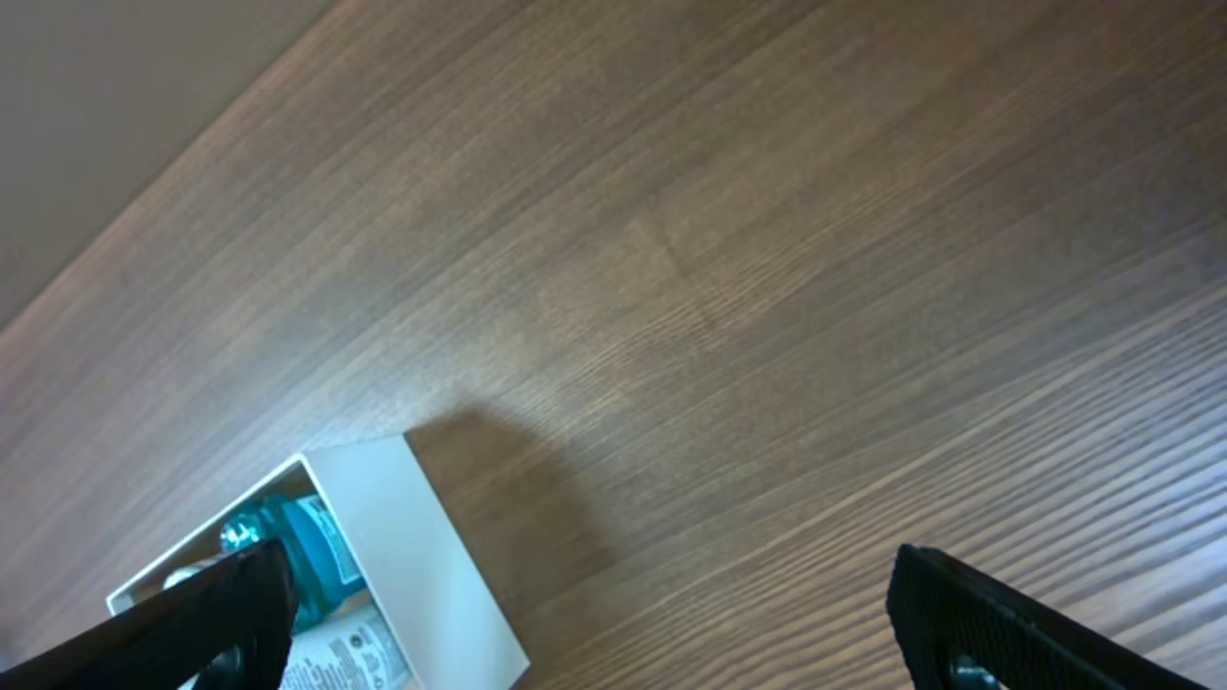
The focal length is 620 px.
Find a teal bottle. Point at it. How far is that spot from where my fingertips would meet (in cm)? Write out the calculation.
Where the fingertips would meet: pixel (606, 571), depth: about 9.5 cm
Teal bottle: pixel (282, 518), depth: about 34.7 cm
Forward = object depth - fingertip depth = 34.7 - 9.5 = 25.2 cm
Right of the fingertips: about -18.2 cm
Down from the fingertips: about 6.4 cm
Distance = sqrt(forward^2 + right^2 + down^2) = sqrt(25.2^2 + (-18.2)^2 + 6.4^2) = 31.7 cm
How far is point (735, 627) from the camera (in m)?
0.39
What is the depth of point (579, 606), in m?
0.42
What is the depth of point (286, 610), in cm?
9.2
